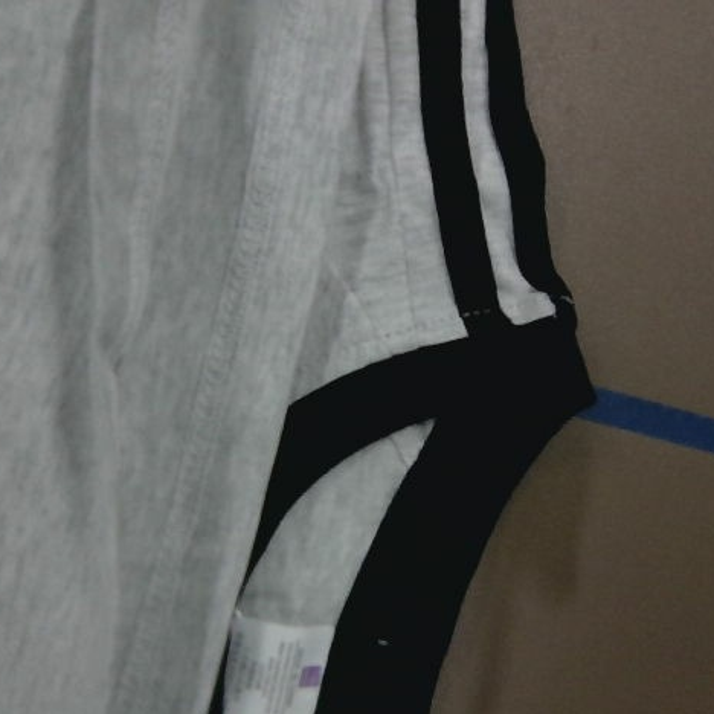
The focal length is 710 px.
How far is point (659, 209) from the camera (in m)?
0.204
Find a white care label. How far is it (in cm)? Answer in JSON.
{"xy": [276, 662], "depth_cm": 17.0}
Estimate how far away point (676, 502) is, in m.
0.202
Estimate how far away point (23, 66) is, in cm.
16.0
